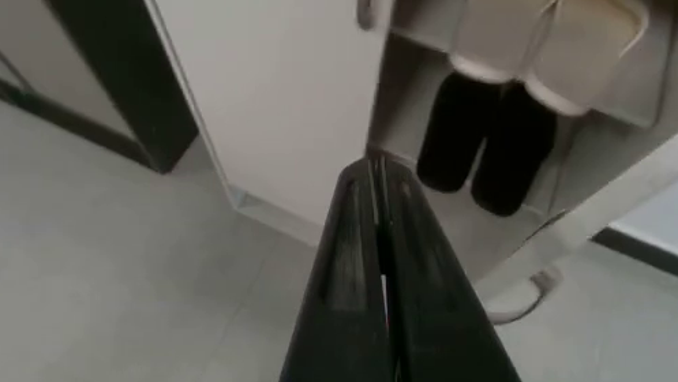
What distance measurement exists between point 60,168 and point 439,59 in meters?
0.948

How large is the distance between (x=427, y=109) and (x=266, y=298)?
544mm

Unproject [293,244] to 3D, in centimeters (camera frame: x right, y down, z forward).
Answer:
(-10.5, 12.6, 103.6)

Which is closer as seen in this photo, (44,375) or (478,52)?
(478,52)

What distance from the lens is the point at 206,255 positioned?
1.025 meters

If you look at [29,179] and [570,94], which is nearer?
[570,94]

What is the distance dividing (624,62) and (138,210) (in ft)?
3.292

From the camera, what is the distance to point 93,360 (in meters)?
0.935

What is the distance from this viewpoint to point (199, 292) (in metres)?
0.990

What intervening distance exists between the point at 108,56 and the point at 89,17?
0.250ft

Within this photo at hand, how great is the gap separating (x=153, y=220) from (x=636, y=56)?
0.983 metres

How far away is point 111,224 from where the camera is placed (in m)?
1.053

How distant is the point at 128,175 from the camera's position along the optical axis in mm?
1103

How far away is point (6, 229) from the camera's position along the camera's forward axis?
1046 millimetres

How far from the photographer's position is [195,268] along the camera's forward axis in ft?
3.320

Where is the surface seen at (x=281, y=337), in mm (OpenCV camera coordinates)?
(-123, 316, 954)

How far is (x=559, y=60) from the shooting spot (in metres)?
0.464

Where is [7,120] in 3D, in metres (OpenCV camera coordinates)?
(-0.861, -0.182, 1.158)

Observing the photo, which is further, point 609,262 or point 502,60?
point 609,262

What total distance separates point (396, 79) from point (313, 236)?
436mm

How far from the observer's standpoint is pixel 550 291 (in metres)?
1.013
